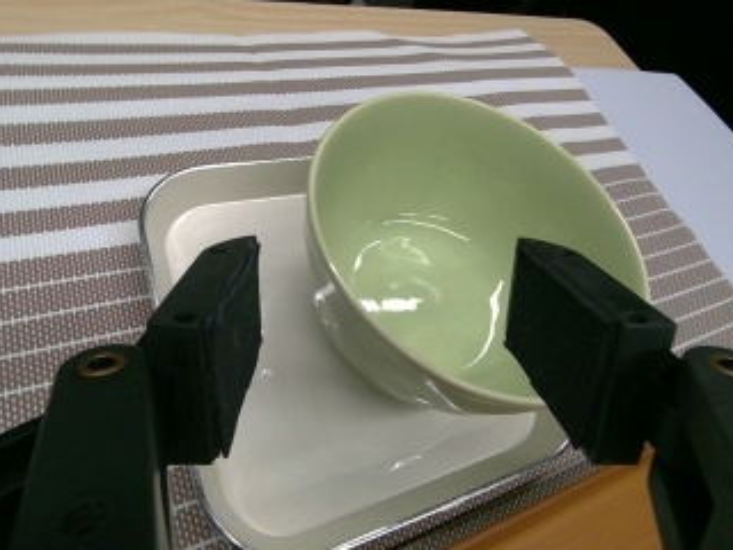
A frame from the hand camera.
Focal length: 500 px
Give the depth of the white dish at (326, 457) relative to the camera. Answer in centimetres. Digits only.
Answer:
17.2
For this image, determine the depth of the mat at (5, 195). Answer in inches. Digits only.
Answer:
7.3
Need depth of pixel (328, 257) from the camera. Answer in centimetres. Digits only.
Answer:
13.4
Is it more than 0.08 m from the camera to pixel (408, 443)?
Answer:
yep
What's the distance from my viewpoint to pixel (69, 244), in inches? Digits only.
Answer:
7.3
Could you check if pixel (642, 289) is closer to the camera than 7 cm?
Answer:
nope
